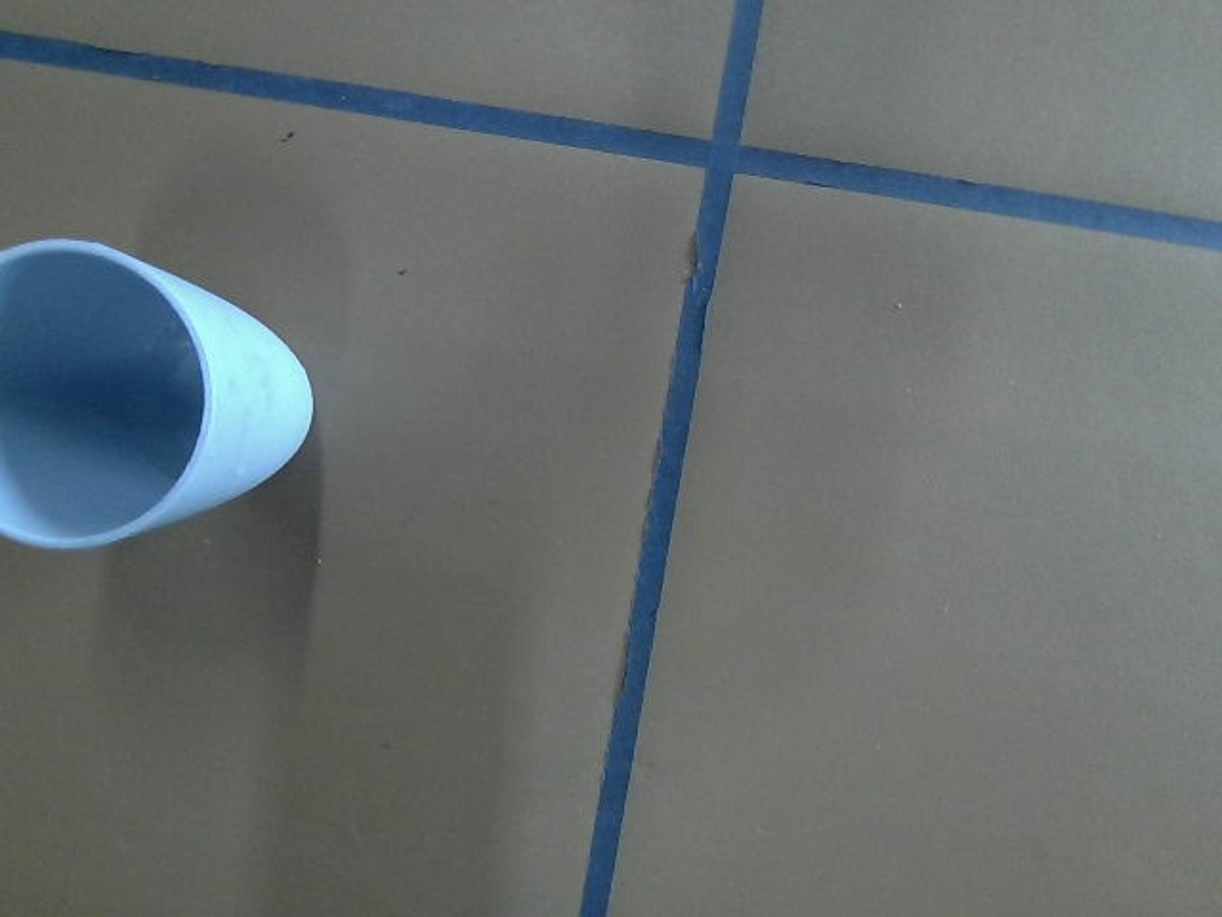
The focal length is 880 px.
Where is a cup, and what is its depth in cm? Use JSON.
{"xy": [149, 400], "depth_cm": 31.8}
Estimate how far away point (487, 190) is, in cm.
32.5
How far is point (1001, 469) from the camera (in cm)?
32.4
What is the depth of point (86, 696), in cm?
33.5
